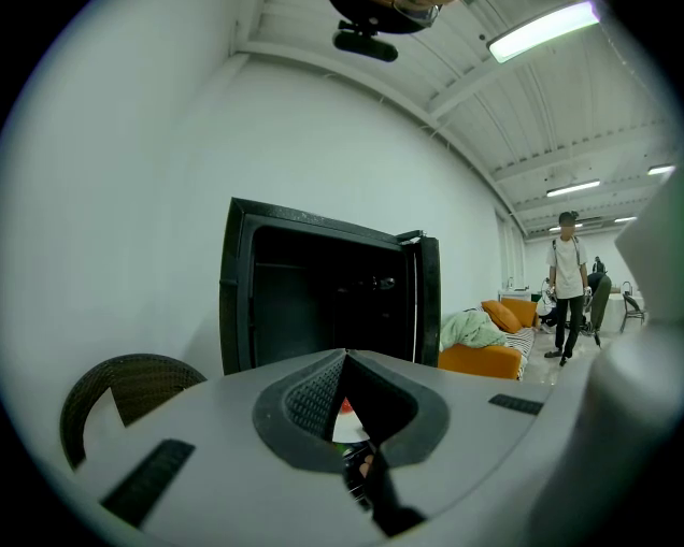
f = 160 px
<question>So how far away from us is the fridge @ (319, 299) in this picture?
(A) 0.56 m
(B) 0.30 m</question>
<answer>A</answer>
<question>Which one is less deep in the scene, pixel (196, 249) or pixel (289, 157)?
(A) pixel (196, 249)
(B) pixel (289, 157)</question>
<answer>A</answer>
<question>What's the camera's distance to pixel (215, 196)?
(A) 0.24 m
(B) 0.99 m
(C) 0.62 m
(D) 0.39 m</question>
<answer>C</answer>
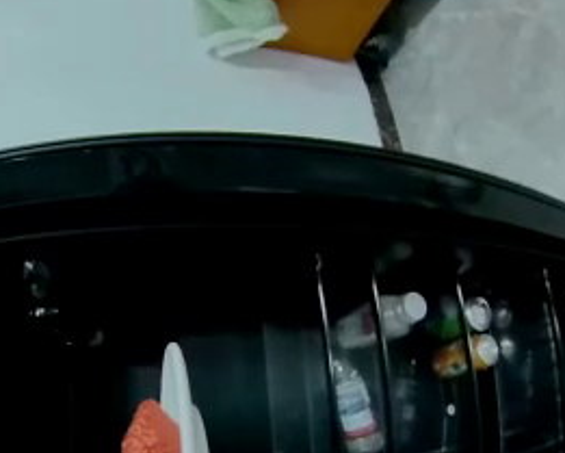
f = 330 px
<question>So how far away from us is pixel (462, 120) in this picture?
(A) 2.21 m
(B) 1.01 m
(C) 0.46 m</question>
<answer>B</answer>
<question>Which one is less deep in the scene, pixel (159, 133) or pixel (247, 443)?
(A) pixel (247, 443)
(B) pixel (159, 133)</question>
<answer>B</answer>
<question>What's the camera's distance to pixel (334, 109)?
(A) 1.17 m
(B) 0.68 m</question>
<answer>A</answer>
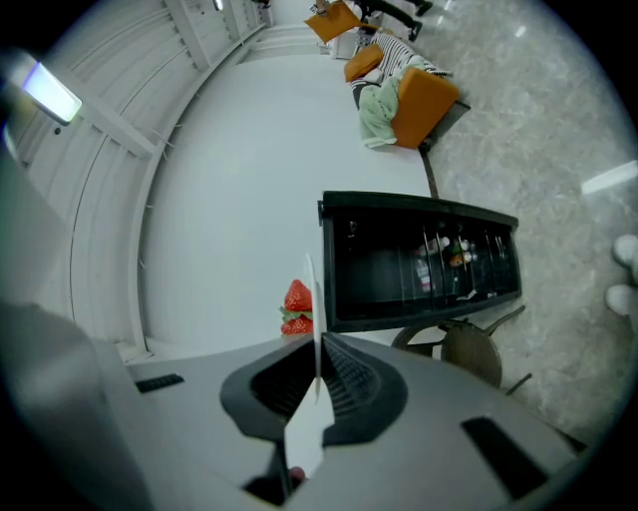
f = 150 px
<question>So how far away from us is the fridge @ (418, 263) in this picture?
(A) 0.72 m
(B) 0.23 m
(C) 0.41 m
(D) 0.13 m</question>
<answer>A</answer>
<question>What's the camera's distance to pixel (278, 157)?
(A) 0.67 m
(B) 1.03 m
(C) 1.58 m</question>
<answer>B</answer>
